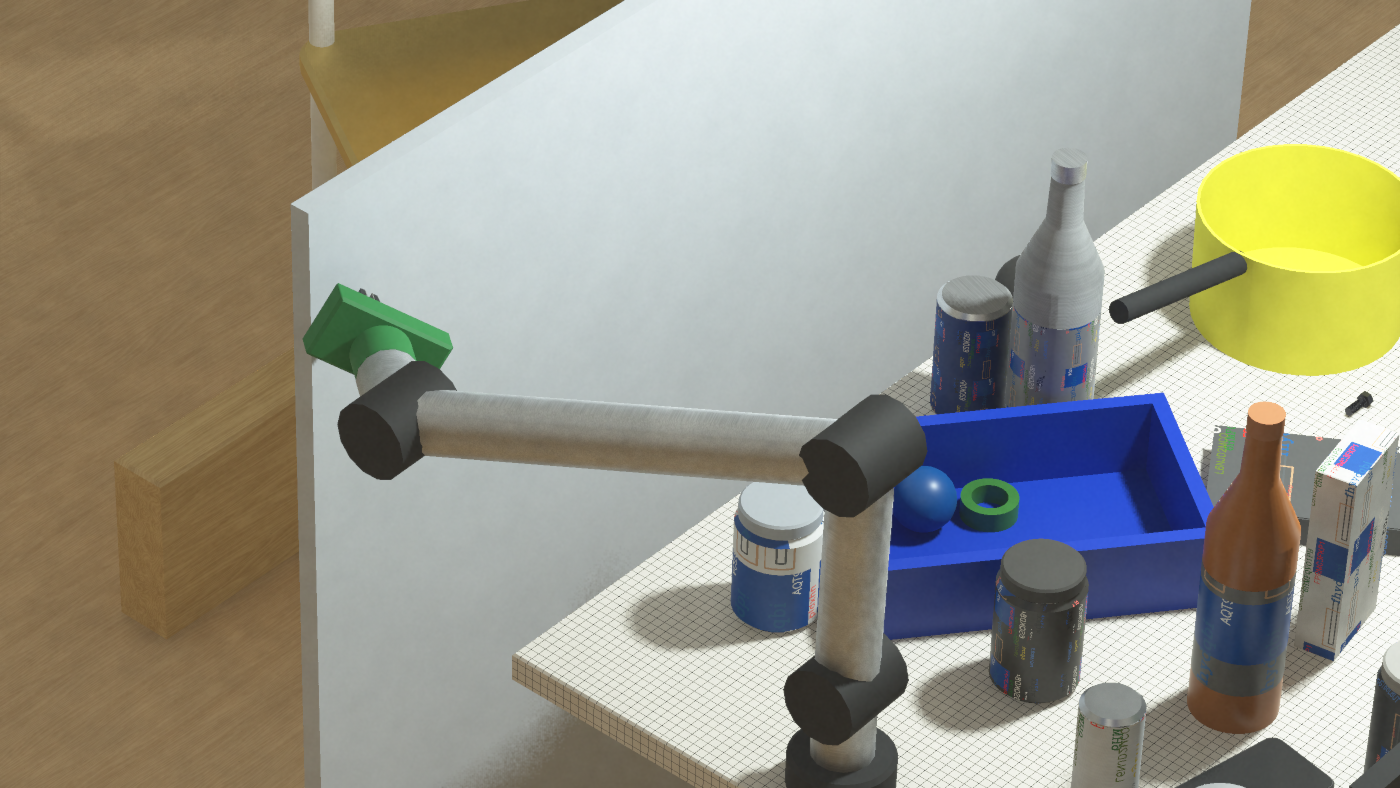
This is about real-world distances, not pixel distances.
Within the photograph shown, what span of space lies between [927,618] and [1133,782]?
0.298m

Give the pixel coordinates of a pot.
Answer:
(1291,261)

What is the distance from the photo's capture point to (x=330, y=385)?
4374 millimetres

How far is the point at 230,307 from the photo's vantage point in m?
6.171

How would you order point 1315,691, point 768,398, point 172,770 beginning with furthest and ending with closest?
point 172,770 → point 768,398 → point 1315,691

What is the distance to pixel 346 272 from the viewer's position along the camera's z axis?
14.186 ft

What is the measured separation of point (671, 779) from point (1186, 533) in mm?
875

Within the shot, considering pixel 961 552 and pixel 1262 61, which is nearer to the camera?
pixel 961 552

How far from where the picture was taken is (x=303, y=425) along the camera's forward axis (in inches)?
172.75

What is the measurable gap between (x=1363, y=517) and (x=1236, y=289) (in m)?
0.408

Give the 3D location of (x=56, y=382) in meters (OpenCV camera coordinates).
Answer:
(-0.738, -0.013, 6.047)

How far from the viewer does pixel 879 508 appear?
4.038 m

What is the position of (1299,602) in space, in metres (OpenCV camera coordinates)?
(0.496, 0.173, 4.362)

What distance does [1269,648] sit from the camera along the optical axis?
167.39 inches

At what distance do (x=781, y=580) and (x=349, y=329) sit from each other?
418mm

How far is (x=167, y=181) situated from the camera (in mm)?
6372

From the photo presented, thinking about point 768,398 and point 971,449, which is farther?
point 768,398

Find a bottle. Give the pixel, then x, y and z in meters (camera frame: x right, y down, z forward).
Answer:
[1246, 588], at (0.436, 0.155, 4.208)

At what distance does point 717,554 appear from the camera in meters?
4.467
